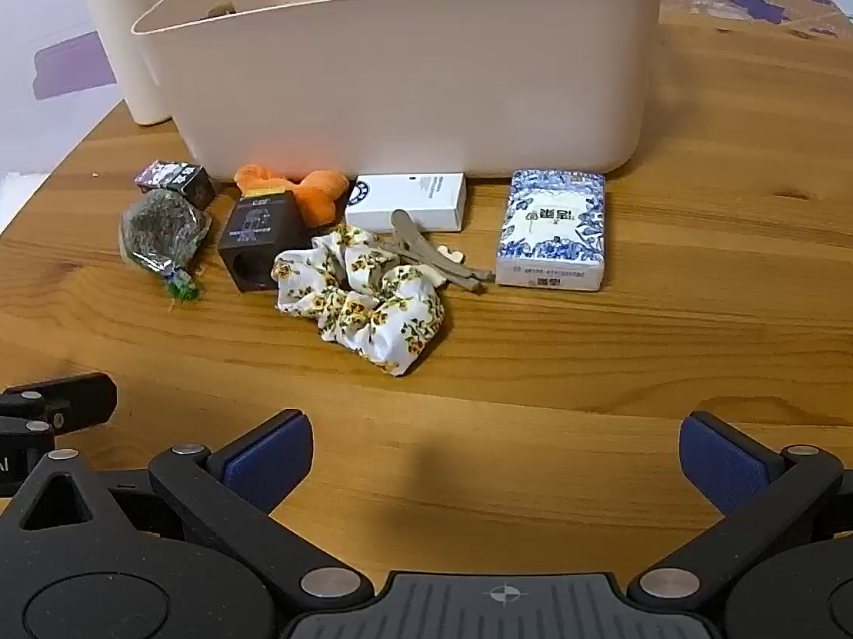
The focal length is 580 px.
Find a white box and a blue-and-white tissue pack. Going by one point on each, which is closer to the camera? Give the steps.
White box: at (432, 199), depth ≈ 28.1 cm
Blue-and-white tissue pack: at (552, 241), depth ≈ 24.6 cm
Depths: 24.6 < 28.1
Closer: blue-and-white tissue pack
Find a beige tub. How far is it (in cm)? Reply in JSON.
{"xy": [475, 39], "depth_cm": 23.3}
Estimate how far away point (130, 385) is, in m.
0.23
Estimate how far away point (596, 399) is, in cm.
21.8
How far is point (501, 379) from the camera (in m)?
0.23
